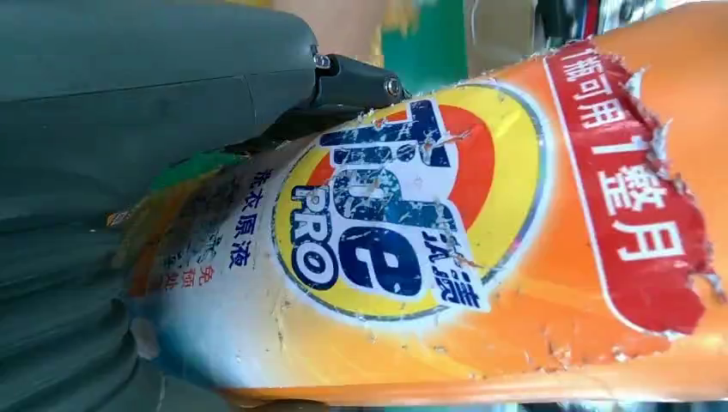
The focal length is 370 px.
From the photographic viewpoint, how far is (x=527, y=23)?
66.6cm

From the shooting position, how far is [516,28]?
2.214 ft

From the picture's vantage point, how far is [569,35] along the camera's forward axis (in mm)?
676

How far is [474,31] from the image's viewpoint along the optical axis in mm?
701

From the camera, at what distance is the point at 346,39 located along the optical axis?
1.300 feet

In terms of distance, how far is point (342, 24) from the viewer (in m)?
0.389
